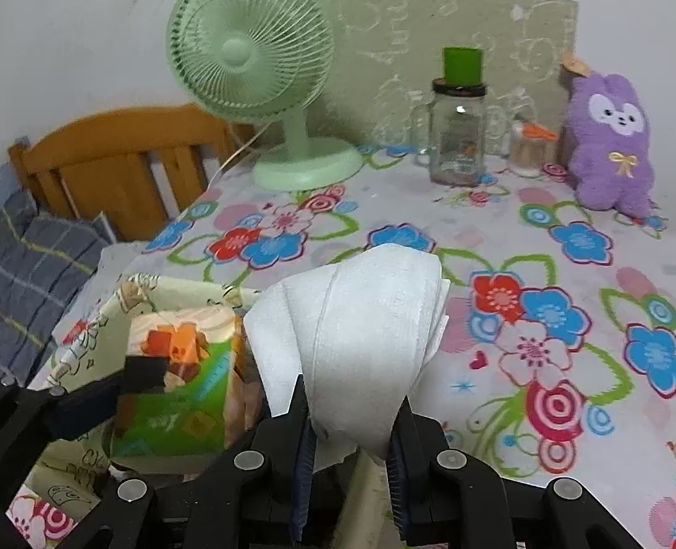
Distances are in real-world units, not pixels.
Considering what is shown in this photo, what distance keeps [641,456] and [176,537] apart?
11.31 inches

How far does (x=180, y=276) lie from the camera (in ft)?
1.301

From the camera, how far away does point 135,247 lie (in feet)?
2.048

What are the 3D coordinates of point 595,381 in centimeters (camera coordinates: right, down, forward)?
(20.1, 8.2, 23.8)

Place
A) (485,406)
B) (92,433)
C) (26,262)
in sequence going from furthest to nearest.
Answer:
(26,262) > (485,406) > (92,433)

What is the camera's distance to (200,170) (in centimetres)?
75.5

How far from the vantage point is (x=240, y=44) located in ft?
1.162

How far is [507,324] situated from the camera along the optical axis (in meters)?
0.297

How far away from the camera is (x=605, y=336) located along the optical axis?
0.269m

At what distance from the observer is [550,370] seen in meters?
0.255

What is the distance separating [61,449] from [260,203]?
1.306 ft

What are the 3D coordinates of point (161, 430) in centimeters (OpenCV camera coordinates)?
(-6.9, 6.0, 12.8)

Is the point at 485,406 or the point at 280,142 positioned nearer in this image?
the point at 485,406

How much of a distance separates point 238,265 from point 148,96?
549 mm

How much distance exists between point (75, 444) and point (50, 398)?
0.096 metres

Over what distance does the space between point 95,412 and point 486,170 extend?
554 millimetres

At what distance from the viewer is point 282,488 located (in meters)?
0.070

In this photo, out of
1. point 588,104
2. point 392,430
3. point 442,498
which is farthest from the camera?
point 588,104

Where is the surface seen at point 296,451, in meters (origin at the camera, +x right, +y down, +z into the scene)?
(-0.010, 0.040, 0.080)

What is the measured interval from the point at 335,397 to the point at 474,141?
0.438 meters

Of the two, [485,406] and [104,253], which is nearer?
[485,406]

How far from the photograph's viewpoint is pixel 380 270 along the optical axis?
113 mm
